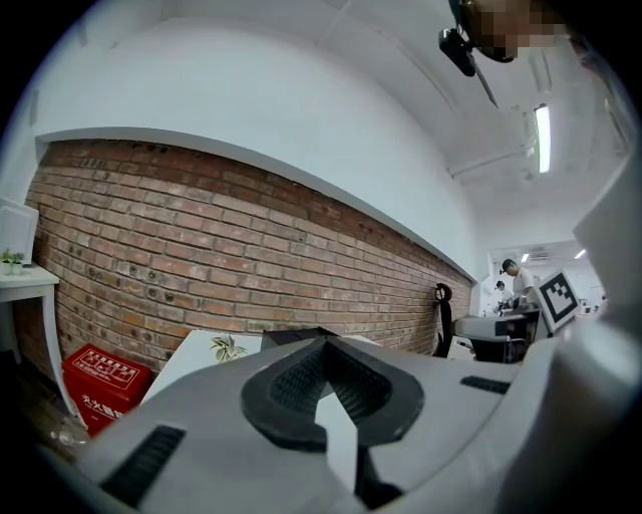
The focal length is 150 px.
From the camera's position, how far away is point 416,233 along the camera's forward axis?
3.032 ft

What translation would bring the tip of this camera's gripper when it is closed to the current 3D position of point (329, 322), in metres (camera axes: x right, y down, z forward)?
(0.026, 0.266, 0.602)

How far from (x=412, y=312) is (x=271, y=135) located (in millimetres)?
1439

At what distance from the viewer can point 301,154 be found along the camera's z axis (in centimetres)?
55.0

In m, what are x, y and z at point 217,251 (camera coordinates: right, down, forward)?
(-0.401, -0.026, 0.508)

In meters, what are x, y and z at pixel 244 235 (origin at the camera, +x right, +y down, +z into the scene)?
(-0.313, -0.091, 0.563)

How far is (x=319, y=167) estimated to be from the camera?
587mm

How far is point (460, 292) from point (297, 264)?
2.59 m

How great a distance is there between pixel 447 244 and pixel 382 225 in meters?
0.90

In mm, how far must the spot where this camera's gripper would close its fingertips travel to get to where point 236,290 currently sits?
546

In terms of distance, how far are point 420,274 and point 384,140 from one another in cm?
110.2

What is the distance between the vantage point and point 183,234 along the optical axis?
448 millimetres

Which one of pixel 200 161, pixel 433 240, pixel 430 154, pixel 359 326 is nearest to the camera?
pixel 200 161

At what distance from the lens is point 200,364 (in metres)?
0.27

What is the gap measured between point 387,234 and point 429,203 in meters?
0.59

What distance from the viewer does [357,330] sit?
0.79 meters

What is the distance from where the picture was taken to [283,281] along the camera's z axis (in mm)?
624

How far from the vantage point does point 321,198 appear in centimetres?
74.6

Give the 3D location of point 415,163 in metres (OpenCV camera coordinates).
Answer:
(0.813, -0.832, 1.070)

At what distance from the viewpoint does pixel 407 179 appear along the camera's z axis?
3.110 feet

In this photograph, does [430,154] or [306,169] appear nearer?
[306,169]

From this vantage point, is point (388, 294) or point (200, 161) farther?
point (388, 294)

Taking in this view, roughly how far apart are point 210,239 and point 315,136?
2.108ft

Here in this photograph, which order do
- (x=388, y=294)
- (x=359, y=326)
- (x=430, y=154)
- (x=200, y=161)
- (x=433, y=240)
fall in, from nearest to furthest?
(x=200, y=161) → (x=359, y=326) → (x=388, y=294) → (x=433, y=240) → (x=430, y=154)

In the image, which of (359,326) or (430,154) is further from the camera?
(430,154)

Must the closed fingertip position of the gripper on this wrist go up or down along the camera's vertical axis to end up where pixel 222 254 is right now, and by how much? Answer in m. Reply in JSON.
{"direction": "up", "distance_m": 0.068}

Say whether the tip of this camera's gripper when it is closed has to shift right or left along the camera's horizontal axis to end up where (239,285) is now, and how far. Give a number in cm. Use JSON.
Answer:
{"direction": "left", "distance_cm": 33.1}
